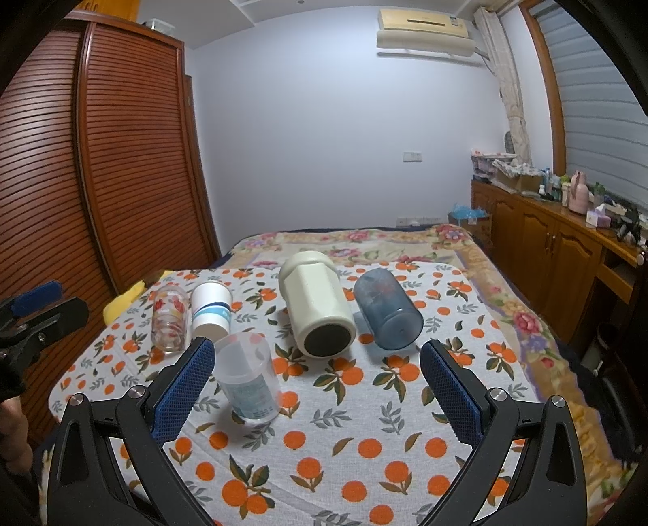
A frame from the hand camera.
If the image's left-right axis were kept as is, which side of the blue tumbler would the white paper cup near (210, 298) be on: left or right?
Left
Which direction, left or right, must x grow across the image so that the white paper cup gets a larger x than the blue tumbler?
Left
